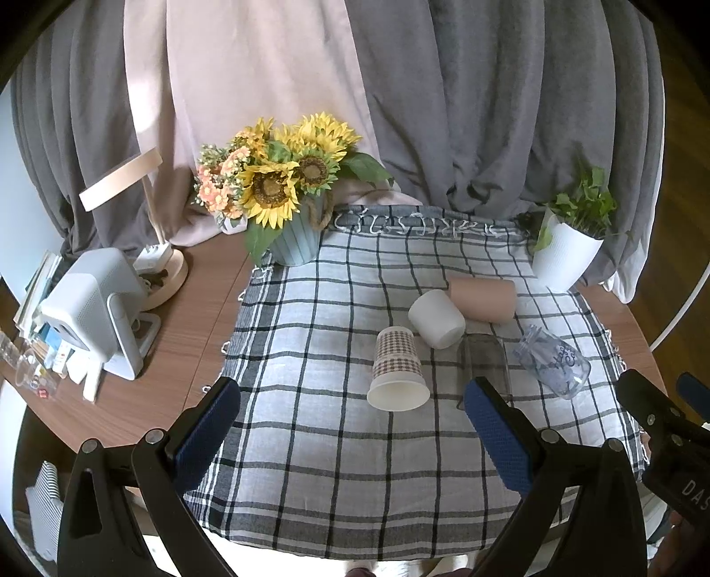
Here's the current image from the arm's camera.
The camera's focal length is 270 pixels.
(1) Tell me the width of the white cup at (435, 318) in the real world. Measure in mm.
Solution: ~65 mm
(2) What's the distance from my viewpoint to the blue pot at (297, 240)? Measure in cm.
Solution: ~46.8 cm
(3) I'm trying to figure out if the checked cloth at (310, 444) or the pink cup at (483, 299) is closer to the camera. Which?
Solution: the checked cloth
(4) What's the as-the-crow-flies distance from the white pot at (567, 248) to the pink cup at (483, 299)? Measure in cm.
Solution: ~22.4 cm
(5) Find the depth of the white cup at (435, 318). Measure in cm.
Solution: ~35.4 cm
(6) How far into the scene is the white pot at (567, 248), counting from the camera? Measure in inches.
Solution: ~15.0 in
